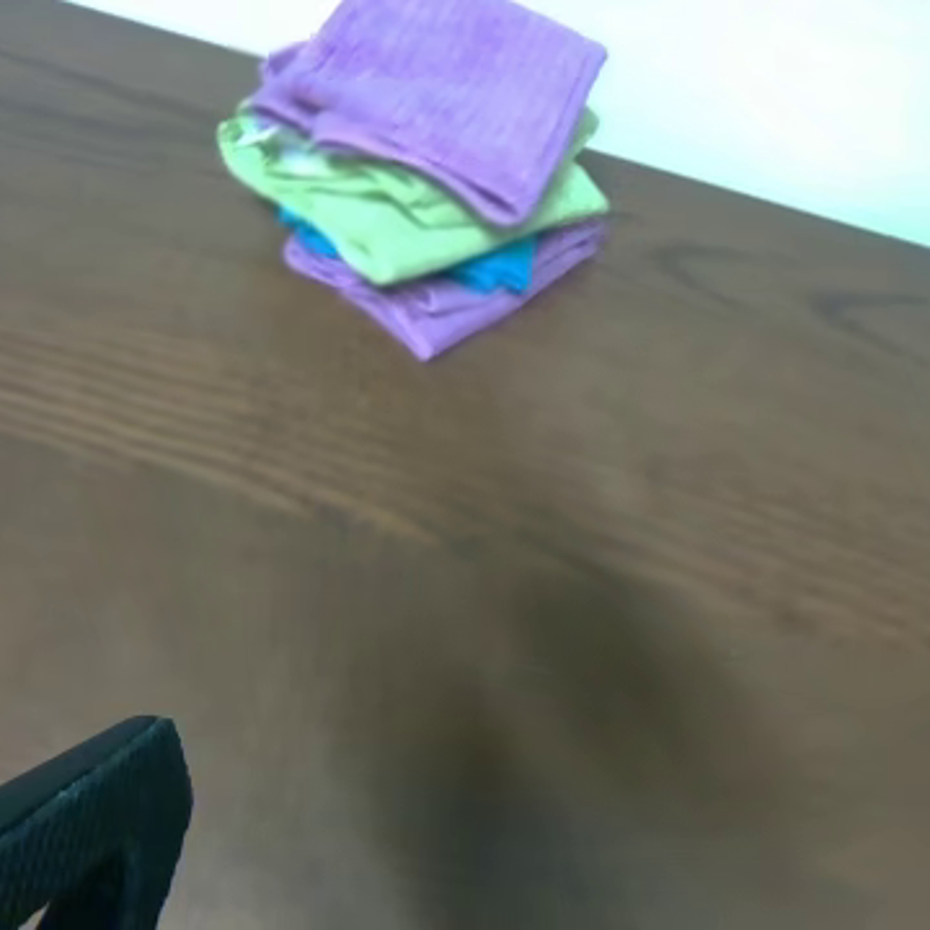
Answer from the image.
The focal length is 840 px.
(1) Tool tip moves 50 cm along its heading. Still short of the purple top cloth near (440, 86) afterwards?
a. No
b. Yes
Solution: a.
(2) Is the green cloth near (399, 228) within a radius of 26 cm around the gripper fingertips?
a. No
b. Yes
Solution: a.
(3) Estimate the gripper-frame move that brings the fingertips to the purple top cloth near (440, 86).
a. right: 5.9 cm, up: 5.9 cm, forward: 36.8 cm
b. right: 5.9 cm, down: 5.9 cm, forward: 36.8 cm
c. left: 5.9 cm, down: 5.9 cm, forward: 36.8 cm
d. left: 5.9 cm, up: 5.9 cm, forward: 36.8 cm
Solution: d.
